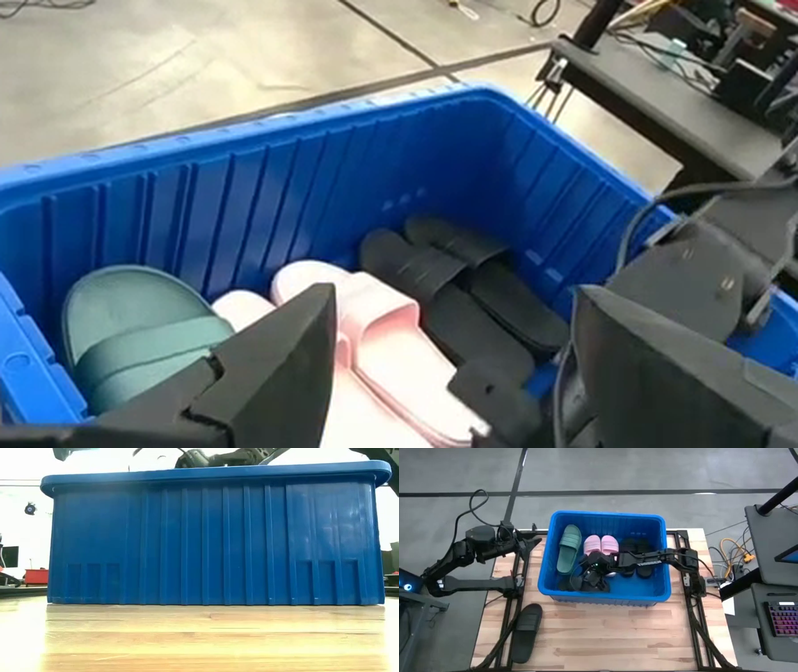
The left/right displacement of the dark green slide at 136,335 relative to the tool tip is 6.7 inches to the left.
The along-axis distance from the fingertips to the dark green slide at 136,335 works out to 7.7 inches.
For the fingers to point right at the dark green slide at 136,335, the wrist-cam view says move down.
